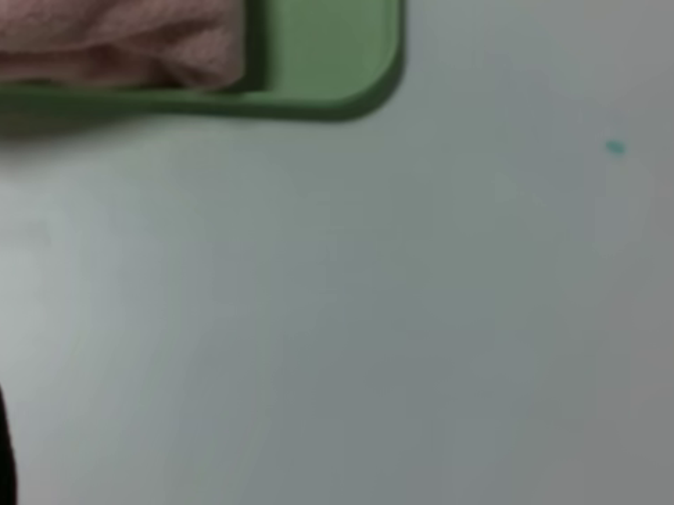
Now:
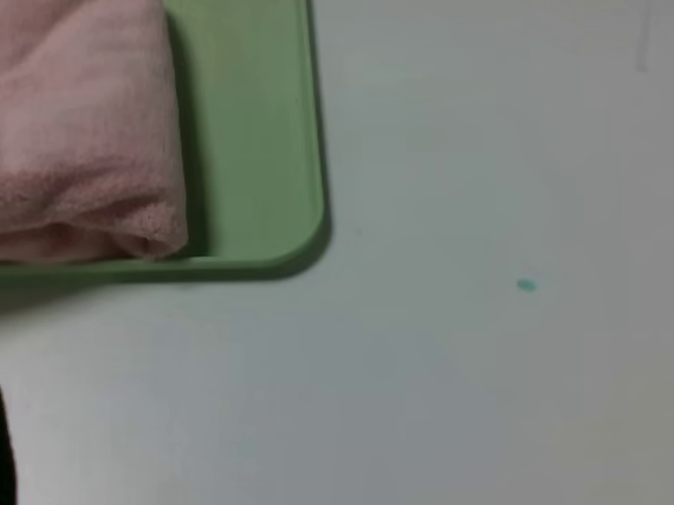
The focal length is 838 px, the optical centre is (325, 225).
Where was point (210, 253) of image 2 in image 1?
[267, 87]
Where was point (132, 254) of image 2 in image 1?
[182, 83]
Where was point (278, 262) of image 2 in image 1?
[342, 104]
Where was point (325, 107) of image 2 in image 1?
out of view
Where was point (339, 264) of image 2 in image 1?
[409, 109]
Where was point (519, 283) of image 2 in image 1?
[607, 144]
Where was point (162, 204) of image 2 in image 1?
[218, 31]
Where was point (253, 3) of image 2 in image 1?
out of view
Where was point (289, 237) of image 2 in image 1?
[356, 75]
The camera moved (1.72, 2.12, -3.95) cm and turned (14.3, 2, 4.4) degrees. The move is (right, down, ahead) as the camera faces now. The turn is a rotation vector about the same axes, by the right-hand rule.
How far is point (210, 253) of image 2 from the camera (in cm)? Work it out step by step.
In image 1: (267, 87)
Lens distortion: small
Corrected for the turn = (267, 87) rotated by (-14.3, -2, -4.4) degrees = (236, 303)
Shift in y = 303 − 253 = 50 px
Pixels from centre = 303 − 225 = 78 px
Depth = (focal length × move down − pixels from centre × move ahead) / shift = (838 × 2.12 − 78 × (-3.95)) / 50 = (1776.56 − (-308.1)) / 50 = 2084.66 / 50 = 41.7 cm
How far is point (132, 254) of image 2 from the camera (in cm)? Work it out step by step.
In image 1: (182, 83)
Lens distortion: small
Corrected for the turn = (182, 83) rotated by (-14.3, -2, -4.4) degrees = (151, 306)
Shift in y = 306 − 254 = 52 px
Pixels from centre = 306 − 225 = 81 px
Depth = (focal length × move down − pixels from centre × move ahead) / shift = (838 × 2.12 − 81 × (-3.95)) / 52 = (1776.56 − (-319.95)) / 52 = 2096.51 / 52 = 40.3 cm
